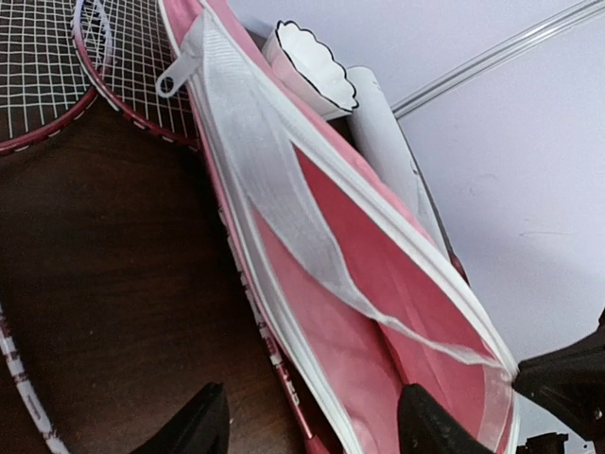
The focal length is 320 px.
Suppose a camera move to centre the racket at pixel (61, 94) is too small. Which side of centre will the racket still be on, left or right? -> left
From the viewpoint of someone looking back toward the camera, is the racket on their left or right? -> right
